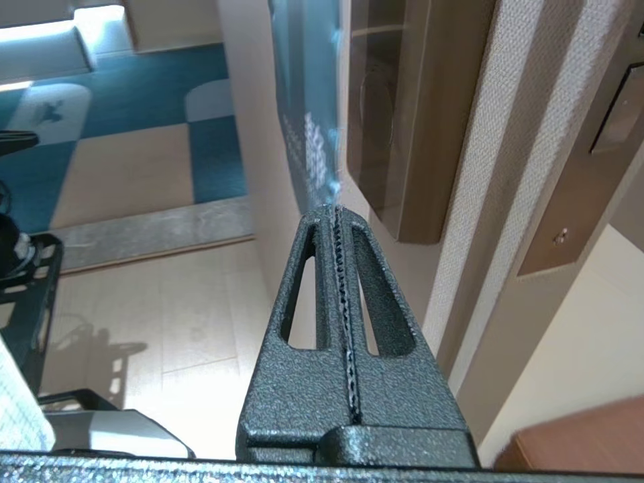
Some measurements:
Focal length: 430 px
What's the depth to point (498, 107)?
0.143 m
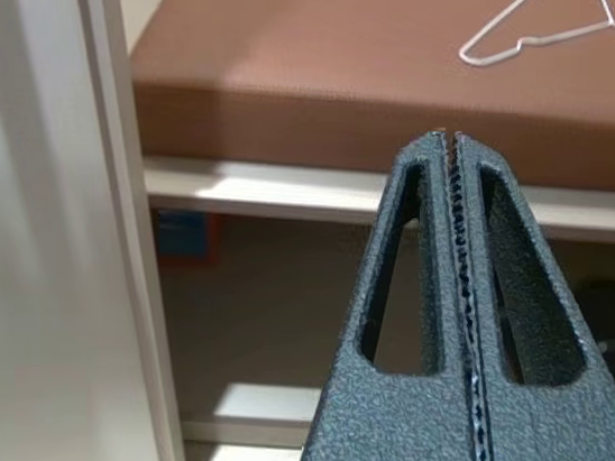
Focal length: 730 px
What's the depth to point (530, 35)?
0.788 m
